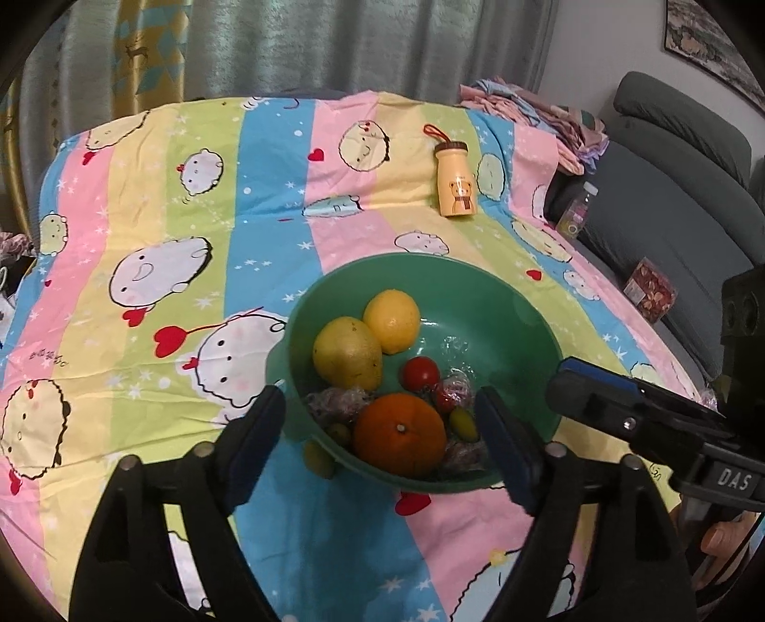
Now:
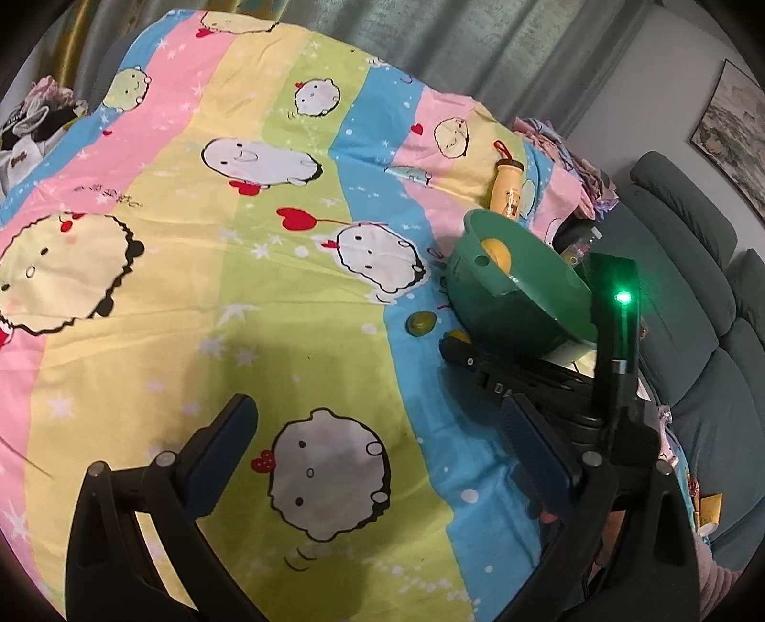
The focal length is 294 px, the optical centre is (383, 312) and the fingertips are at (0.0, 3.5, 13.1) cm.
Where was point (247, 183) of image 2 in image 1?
[137, 310]
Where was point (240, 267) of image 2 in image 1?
[122, 412]
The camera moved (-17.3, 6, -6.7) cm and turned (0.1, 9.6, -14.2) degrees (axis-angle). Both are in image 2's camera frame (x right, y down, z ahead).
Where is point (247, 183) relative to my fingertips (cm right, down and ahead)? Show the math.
In image 1: (137, 310)
Lens distortion: too large to triangulate
Estimated depth ≈ 26.9 cm
Right of the camera ≈ -14.6 cm
Down from the camera ≈ -13.8 cm
From the fingertips = (right, down, depth) − fingertips = (-14.6, -13.8, 26.9) − (0.0, 3.5, 13.1) = (-14.6, -17.3, 13.8) cm
If I closed now, would that point be between the fingertips? no
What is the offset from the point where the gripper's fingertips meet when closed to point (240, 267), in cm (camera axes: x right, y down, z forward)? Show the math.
In image 1: (122, 412)
Lens distortion: too large to triangulate
Estimated depth ≈ 19.5 cm
Right of the camera ≈ -10.5 cm
Down from the camera ≈ -3.3 cm
From the fingertips = (right, down, depth) − fingertips = (-10.5, -3.3, 19.5) − (0.0, 3.5, 13.1) = (-10.5, -6.8, 6.4) cm
If I closed now, would that point be between the fingertips? no
